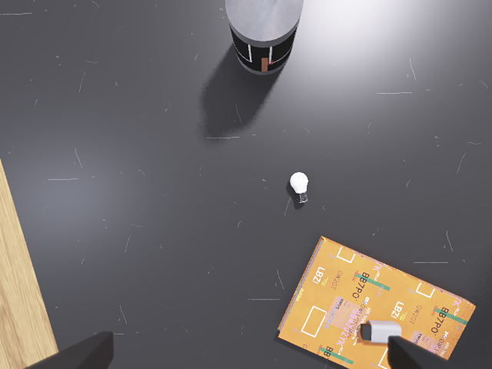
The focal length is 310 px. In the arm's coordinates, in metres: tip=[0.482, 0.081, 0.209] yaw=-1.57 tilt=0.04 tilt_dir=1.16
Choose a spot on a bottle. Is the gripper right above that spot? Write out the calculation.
Bottle: at (264, 31)
Going straight down, the gripper lands at: (259, 202)
Error right in the image ~ 0.003 m
Error up in the image ~ 0.160 m
Image right, in the arm's axes = (cos(yaw), sin(yaw)) = (cos(-1.57), sin(-1.57)) = (0.001, -1.000)
Image up, in the arm's axes = (-sin(yaw), cos(yaw)) = (1.000, 0.001)
Move = error right * image right + error up * image up = 0.003 * (0.001, -1.000) + 0.160 * (1.000, 0.001) = (0.160, -0.003) m
Target = tip + move = (0.482, 0.081) + (0.160, -0.003) = (0.642, 0.078) m
Distance to move = sqrt(0.160**2 + (-0.003)**2) = 0.160 m
Lined up (within 0.02 m)? 0.160 >= 0.02, so no
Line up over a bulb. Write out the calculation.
Bulb: at (300, 186)
Going straight down, the gripper lands at: (259, 202)
Error right in the image ~ 0.048 m
Error up in the image ~ 0.022 m
Image right, in the arm's axes = (cos(yaw), sin(yaw)) = (cos(-1.57), sin(-1.57)) = (0.001, -1.000)
Image up, in the arm's axes = (-sin(yaw), cos(yaw)) = (1.000, 0.001)
Move = error right * image right + error up * image up = 0.048 * (0.001, -1.000) + 0.022 * (1.000, 0.001) = (0.022, -0.048) m
Target = tip + move = (0.482, 0.081) + (0.022, -0.048) = (0.504, 0.033) m
Distance to move = sqrt(0.022**2 + (-0.048)**2) = 0.053 m
Lined up before moving (within 0.02 m)? 0.053 >= 0.02, so no
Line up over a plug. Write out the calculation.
Plug: at (379, 330)
Going straight down, the gripper lands at: (259, 202)
Error right in the image ~ 0.140 m
Error up in the image ~ -0.142 m
Image right, in the arm's axes = (cos(yaw), sin(yaw)) = (cos(-1.57), sin(-1.57)) = (0.001, -1.000)
Image up, in the arm's axes = (-sin(yaw), cos(yaw)) = (1.000, 0.001)
Move = error right * image right + error up * image up = 0.140 * (0.001, -1.000) + (-0.142) * (1.000, 0.001) = (-0.142, -0.140) m
Target = tip + move = (0.482, 0.081) + (-0.142, -0.140) = (0.340, -0.059) m
Distance to move = sqrt((-0.142)**2 + (-0.140)**2) = 0.199 m
Lined up before moving (within 0.02 m)? 0.199 >= 0.02, so no
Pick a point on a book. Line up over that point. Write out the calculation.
Book: at (363, 296)
Going straight down, the gripper lands at: (259, 202)
Error right in the image ~ 0.125 m
Error up in the image ~ -0.109 m
Image right, in the arm's axes = (cos(yaw), sin(yaw)) = (cos(-1.57), sin(-1.57)) = (0.001, -1.000)
Image up, in the arm's axes = (-sin(yaw), cos(yaw)) = (1.000, 0.001)
Move = error right * image right + error up * image up = 0.125 * (0.001, -1.000) + (-0.109) * (1.000, 0.001) = (-0.109, -0.125) m
Target = tip + move = (0.482, 0.081) + (-0.109, -0.125) = (0.373, -0.044) m
Distance to move = sqrt((-0.109)**2 + (-0.125)**2) = 0.166 m
Lined up before moving (within 0.02 m)? 0.166 >= 0.02, so no
